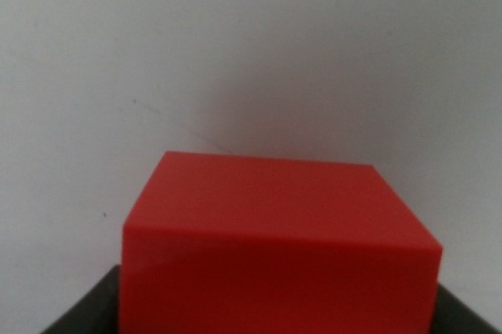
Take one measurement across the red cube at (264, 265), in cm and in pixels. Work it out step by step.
Physical size ≈ 5.2 cm
Endpoints: (121, 265), (438, 265)
Apparent size = 438 - 121 = 317 px
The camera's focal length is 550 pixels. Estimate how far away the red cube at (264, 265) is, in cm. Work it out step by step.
Distance from the camera = focal length * physical size / apparent size = 550 * 5.2 / 317 = 9.0 cm
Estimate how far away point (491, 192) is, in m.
0.14
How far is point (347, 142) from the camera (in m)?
0.14
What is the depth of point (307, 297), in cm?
9.1
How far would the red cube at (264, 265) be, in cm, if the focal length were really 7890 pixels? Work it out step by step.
Distance from the camera = focal length * physical size / apparent size = 7890 * 5.2 / 317 = 129.4 cm
